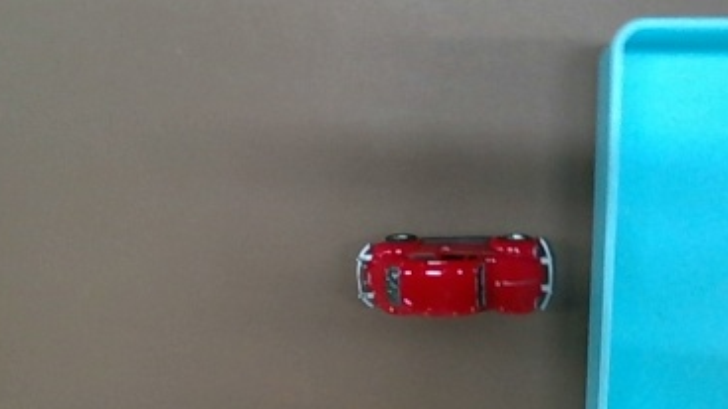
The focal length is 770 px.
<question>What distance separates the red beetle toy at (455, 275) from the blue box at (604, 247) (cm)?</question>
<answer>Roughly 9.2 centimetres.</answer>
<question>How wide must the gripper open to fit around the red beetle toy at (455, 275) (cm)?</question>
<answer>Looks like 4.7 centimetres.</answer>
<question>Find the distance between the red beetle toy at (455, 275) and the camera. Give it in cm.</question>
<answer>Maybe 43.0 centimetres.</answer>
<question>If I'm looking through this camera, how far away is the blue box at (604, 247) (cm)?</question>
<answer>36.9 centimetres, roughly.</answer>
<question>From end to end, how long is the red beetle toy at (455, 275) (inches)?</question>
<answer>4.5 inches, roughly.</answer>
